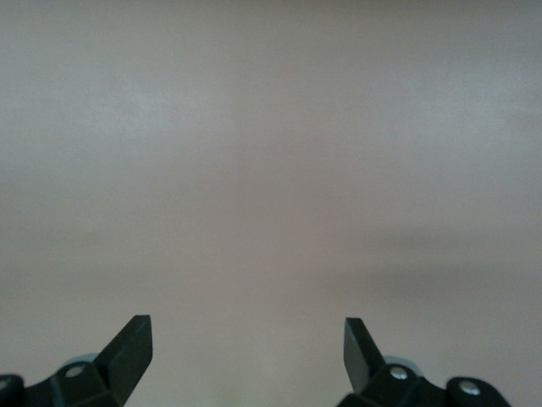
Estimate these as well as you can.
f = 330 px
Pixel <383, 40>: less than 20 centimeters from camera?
No

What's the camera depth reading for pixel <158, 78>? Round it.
About 55 centimeters

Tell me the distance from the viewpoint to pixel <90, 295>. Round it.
About 62 centimeters

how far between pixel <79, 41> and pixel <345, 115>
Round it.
About 46 centimeters

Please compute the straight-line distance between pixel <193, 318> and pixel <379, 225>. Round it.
About 39 centimeters

